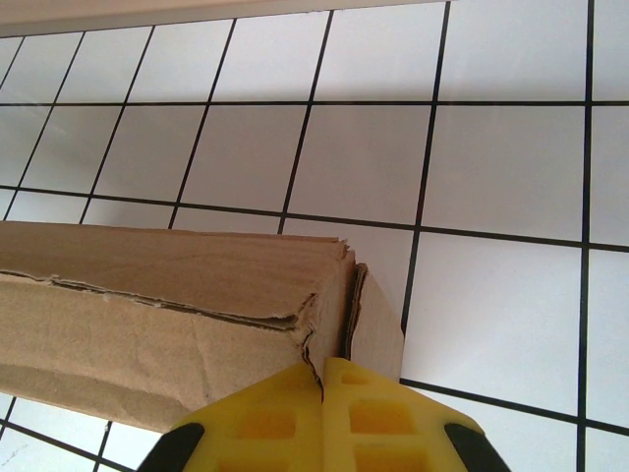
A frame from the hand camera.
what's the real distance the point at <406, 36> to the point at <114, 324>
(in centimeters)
30.9 centimeters
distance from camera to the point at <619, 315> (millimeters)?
217 millimeters
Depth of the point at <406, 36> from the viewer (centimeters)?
31.6 centimeters
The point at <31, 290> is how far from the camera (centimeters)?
12.5 centimeters
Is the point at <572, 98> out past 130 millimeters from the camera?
Yep
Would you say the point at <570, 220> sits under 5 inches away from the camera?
Nope
